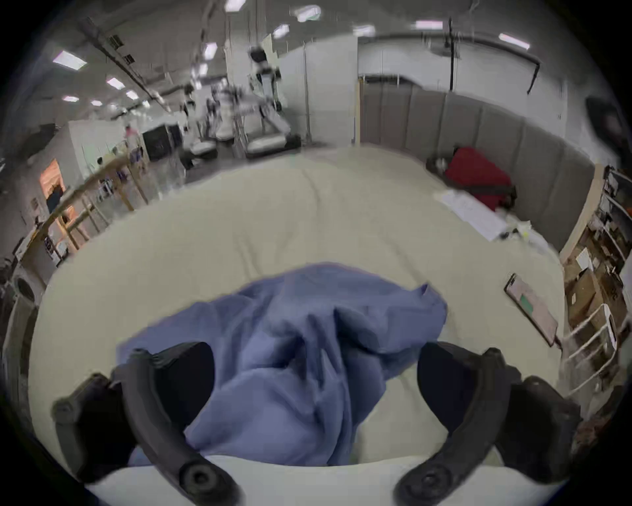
Along the camera's viewing axis, the spot at pixel [329, 92] is 79.8 inches out.
The camera is separated from the spot at pixel [451, 330] by 6.6 inches.
From the viewpoint, the spot at pixel [383, 177] is farther than the spot at pixel [152, 259] by approximately 7.2 inches.
The camera sees the spot at pixel [445, 157] at a depth of 19.7 inches.
